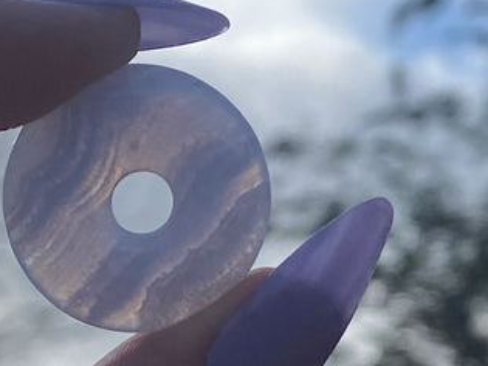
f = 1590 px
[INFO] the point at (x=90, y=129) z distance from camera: 176 millimetres
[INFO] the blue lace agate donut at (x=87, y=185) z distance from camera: 176 millimetres
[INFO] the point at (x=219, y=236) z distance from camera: 176 millimetres
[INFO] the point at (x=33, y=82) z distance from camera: 173 millimetres
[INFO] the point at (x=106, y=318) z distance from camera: 177 millimetres
